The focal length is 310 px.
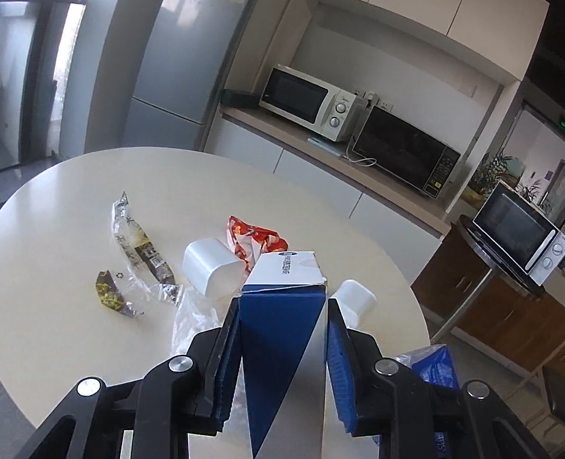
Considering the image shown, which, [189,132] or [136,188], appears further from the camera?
[189,132]

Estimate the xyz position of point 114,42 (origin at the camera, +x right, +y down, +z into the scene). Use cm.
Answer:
(-89.0, -99.1, 123.2)

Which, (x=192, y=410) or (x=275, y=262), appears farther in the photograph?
(x=275, y=262)

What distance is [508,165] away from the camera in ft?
4.659

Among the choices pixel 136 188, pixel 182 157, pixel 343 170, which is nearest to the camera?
pixel 136 188

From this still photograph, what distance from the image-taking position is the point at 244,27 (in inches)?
45.61

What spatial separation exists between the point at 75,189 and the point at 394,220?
3.612 feet

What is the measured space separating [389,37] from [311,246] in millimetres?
1462

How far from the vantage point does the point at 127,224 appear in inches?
15.99

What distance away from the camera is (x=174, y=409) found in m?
0.060

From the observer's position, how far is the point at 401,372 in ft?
0.237

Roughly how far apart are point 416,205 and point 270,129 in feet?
2.276

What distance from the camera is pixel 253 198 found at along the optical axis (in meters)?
0.662

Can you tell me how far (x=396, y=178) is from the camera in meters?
1.336

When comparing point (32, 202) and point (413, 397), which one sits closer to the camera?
point (413, 397)

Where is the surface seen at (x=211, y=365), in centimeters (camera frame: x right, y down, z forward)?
(-1.9, 3.7, 7.6)

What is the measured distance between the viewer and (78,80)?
136.5 centimetres

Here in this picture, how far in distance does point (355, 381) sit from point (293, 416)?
0.153 feet

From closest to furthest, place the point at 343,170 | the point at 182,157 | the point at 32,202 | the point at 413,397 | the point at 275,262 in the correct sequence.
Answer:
the point at 413,397, the point at 275,262, the point at 32,202, the point at 182,157, the point at 343,170

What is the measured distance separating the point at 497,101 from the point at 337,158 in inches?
39.42

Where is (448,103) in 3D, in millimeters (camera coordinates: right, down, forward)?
(891, -680, 1383)

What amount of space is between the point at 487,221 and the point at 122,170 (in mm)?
1355

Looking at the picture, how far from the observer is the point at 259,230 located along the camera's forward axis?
0.418 meters
